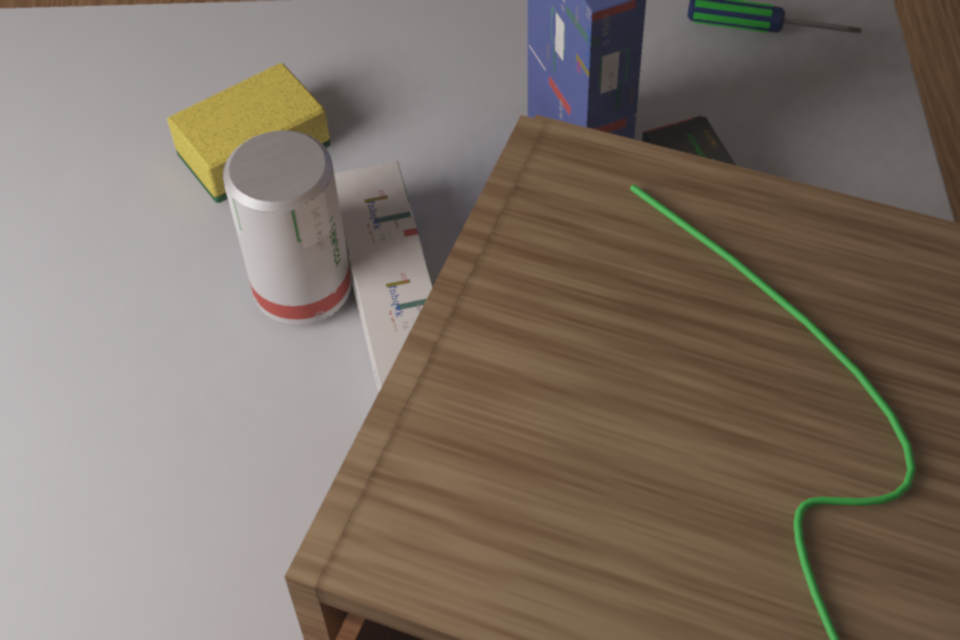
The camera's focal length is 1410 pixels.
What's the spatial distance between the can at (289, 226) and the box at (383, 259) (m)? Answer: Just about 0.087m.
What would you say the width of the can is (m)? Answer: roughly 0.064m
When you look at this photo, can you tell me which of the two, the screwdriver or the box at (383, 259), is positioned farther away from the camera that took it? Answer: Looks like the screwdriver.
